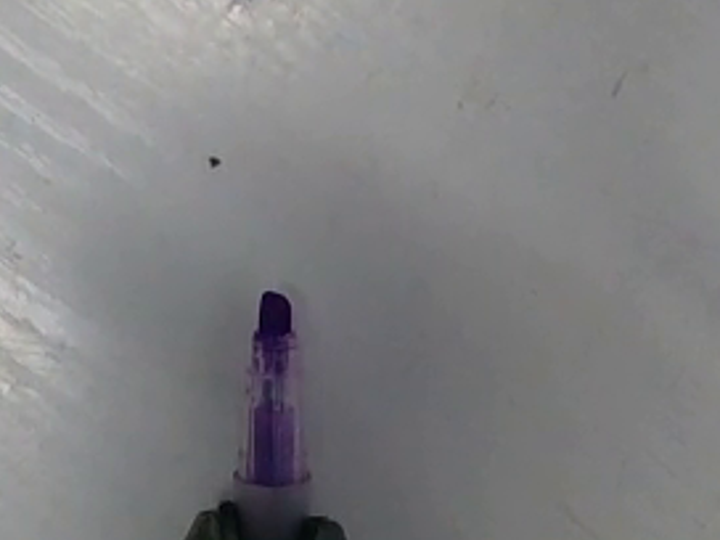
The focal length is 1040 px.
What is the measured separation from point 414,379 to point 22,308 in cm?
5.5

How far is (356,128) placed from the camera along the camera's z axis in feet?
0.47

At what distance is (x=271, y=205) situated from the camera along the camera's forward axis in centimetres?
14.3

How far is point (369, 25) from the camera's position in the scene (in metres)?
0.14

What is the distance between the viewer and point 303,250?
0.14m

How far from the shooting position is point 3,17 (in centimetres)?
13.5

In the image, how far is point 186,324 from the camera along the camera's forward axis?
14.3cm

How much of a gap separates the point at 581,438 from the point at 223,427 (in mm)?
53

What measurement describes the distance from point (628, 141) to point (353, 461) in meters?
0.06

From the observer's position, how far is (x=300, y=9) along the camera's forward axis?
0.14m

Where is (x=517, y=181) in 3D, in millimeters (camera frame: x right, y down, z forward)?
(22, -12, 148)

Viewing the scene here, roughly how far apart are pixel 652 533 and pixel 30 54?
0.11m

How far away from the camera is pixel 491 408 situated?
15.1 centimetres

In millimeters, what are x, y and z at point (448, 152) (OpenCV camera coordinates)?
(12, -16, 146)

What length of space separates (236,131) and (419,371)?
42 millimetres

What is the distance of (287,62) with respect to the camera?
5.55 inches

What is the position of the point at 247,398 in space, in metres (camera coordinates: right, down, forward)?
(-0.016, 0.018, 0.146)
